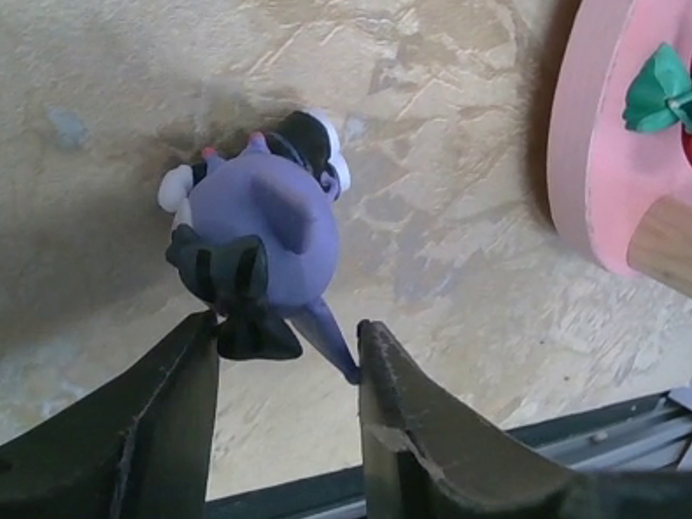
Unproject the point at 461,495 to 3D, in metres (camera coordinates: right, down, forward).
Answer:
(0.010, 0.020, 0.060)

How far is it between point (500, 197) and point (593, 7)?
0.070 metres

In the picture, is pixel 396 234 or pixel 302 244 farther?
pixel 396 234

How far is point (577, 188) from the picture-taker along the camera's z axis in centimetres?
22.0

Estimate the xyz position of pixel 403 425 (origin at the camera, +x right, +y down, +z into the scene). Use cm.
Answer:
(0.7, 2.2, 9.1)

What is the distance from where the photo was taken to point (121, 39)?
0.421ft

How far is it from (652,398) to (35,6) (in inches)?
21.19

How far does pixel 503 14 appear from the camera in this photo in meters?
0.197

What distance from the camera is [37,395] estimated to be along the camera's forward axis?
15.4 cm

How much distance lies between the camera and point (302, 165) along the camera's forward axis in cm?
14.9

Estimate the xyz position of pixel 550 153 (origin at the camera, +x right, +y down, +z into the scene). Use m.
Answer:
(0.066, -0.034, 0.220)

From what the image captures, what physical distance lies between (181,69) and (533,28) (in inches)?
4.71

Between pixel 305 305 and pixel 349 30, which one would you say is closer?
pixel 305 305

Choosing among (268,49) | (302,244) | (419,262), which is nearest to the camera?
(302,244)

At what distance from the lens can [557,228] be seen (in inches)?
9.70

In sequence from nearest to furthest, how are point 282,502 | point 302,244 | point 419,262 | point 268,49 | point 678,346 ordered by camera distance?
point 302,244 → point 268,49 → point 419,262 → point 282,502 → point 678,346

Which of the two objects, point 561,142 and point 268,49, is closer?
point 268,49

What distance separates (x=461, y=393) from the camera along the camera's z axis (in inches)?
11.48

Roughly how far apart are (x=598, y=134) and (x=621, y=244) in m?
0.063

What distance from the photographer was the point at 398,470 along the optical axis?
85 mm

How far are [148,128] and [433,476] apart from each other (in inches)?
3.90

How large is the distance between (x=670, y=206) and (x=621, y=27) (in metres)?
0.090

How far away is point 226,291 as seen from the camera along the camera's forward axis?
128mm
